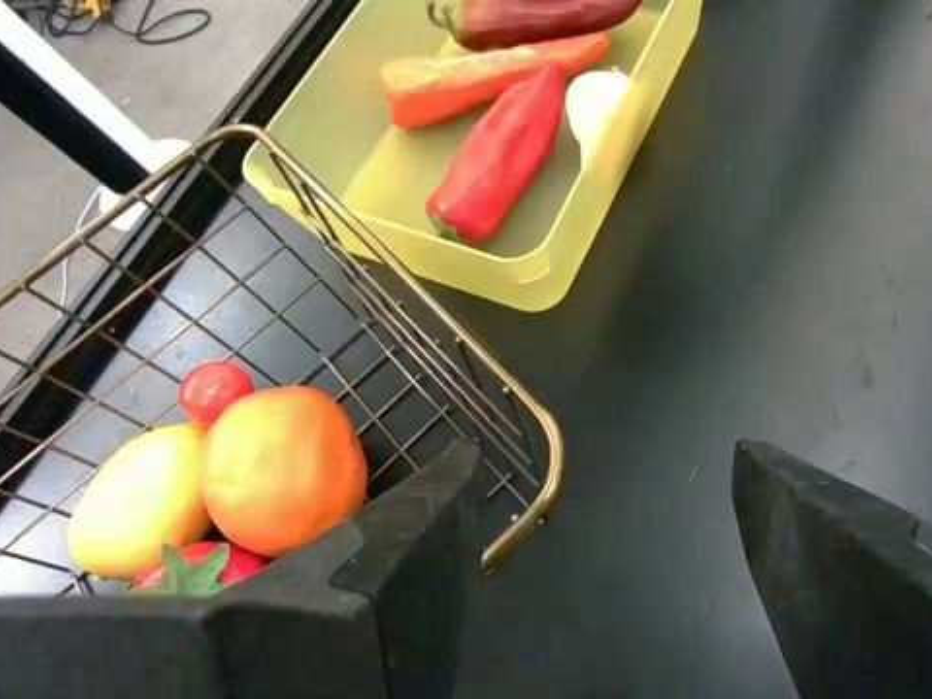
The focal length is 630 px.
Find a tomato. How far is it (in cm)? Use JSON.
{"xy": [214, 385], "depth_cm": 30.1}
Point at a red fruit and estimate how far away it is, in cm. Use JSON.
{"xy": [202, 565], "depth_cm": 25.6}
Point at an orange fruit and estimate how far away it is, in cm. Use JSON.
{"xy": [284, 455], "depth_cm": 26.4}
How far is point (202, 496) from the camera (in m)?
0.292
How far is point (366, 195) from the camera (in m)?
0.401
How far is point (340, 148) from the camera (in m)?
0.390
